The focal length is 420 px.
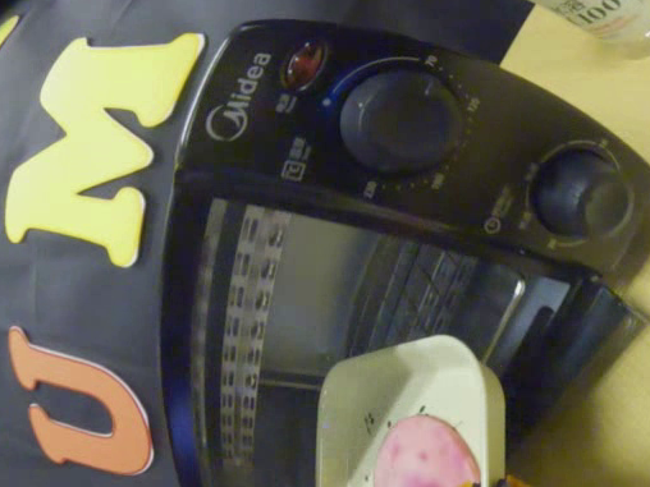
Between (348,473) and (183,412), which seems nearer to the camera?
(183,412)

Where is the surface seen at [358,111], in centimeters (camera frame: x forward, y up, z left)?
(10.7, 4.1, -0.6)

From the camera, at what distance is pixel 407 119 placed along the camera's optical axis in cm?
10.6

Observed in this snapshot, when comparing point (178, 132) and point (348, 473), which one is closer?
point (348, 473)

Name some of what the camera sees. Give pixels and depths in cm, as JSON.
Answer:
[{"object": "pink food", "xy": [424, 471], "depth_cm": 14.4}]

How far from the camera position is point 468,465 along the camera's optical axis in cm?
12.2

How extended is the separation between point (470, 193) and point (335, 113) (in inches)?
2.10

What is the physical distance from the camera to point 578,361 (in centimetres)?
15.0

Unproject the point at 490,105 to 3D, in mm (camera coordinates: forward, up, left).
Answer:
(118, 53, -48)

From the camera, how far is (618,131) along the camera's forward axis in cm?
20.1

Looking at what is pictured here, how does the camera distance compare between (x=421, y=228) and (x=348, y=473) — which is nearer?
(x=421, y=228)

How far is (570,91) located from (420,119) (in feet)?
0.809

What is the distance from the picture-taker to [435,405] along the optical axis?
15.9 centimetres

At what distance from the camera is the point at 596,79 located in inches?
9.27

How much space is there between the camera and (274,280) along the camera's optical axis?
24.9cm

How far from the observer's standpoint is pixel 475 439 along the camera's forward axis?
128 mm

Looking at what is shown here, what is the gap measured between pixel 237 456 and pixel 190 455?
157 millimetres

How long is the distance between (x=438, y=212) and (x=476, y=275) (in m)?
0.125
